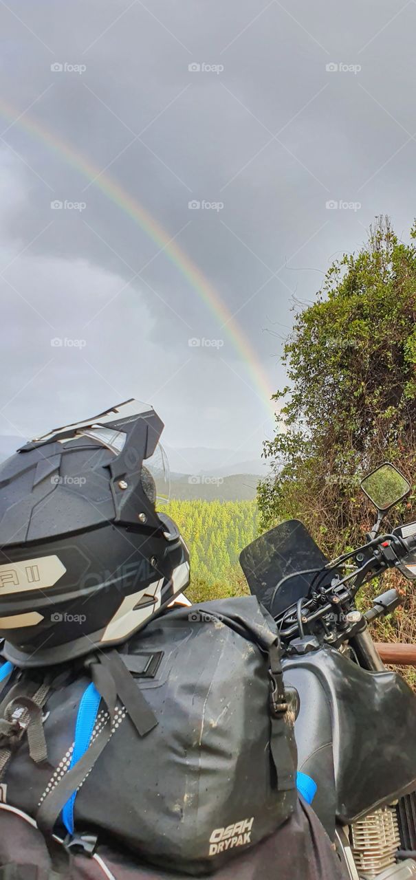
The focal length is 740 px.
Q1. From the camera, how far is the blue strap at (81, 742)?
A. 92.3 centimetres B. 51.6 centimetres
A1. A. 92.3 centimetres

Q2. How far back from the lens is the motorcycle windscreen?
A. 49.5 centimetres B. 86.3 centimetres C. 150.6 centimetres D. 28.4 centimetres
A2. C. 150.6 centimetres

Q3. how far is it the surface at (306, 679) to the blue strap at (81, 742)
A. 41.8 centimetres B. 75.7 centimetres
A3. A. 41.8 centimetres

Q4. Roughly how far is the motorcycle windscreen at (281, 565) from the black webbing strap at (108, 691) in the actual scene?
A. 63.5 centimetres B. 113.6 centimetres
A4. A. 63.5 centimetres

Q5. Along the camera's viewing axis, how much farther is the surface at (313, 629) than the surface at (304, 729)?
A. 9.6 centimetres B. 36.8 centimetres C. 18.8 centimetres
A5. C. 18.8 centimetres

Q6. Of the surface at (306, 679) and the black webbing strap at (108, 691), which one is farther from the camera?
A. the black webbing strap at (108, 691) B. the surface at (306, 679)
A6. B. the surface at (306, 679)

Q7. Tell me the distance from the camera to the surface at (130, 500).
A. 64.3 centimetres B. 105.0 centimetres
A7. B. 105.0 centimetres

